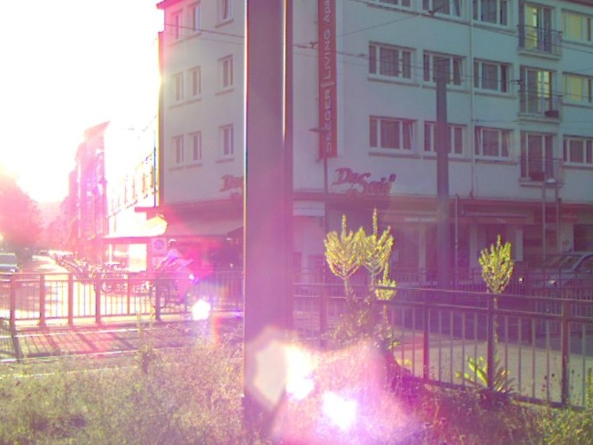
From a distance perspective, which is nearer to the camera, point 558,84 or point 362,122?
point 362,122

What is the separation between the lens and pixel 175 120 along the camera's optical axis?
4007 centimetres

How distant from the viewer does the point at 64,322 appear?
50.1 feet

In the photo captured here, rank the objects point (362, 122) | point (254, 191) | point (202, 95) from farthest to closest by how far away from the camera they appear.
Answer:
point (202, 95)
point (362, 122)
point (254, 191)

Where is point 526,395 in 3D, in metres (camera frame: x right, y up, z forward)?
(1.91, -1.43, 7.91)

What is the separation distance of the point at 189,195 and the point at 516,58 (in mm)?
16303

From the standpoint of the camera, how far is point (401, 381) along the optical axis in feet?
26.4

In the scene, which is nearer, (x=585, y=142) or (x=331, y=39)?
(x=331, y=39)

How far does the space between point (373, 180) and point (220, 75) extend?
8954mm

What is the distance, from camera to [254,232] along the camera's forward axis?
5726mm

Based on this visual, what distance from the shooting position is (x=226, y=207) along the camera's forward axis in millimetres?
35133

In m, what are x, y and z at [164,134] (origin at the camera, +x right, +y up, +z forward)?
(-6.31, 4.03, 40.84)

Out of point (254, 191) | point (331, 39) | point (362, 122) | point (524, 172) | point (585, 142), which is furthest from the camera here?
point (585, 142)

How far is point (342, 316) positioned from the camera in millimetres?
9058

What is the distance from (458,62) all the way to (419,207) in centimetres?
869

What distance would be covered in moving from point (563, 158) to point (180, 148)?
1778 centimetres

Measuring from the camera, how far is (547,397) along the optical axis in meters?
7.76

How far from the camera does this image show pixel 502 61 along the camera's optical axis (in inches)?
1620

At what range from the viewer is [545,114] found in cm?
4246

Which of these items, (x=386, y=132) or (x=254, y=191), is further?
(x=386, y=132)

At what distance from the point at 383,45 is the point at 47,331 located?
84.4 ft

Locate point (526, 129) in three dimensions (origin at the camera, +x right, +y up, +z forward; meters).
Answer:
(10.25, 4.07, 42.46)

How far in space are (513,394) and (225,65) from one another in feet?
101
